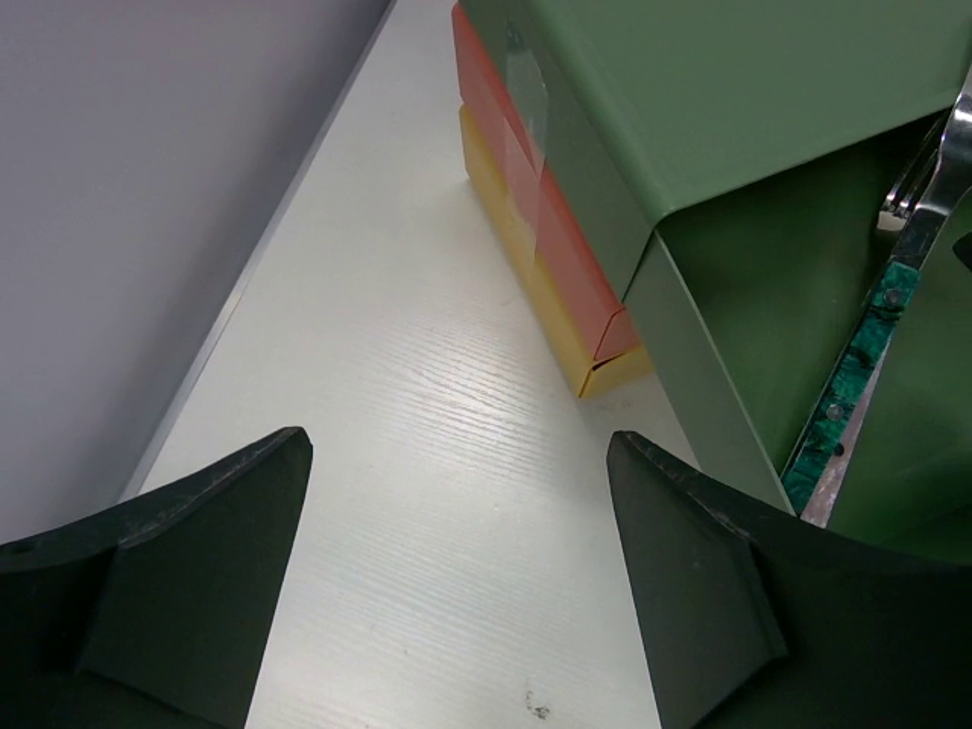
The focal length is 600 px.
Ignoring left-right and up-down, how far ahead of the fingers along the gripper's axis is the silver fork @ (933,183)? Tell me briefly. About 12.9 cm, forward only.
Is the silver fork @ (933,183) right of the gripper or left of it? Answer in a sentence. The answer is right.
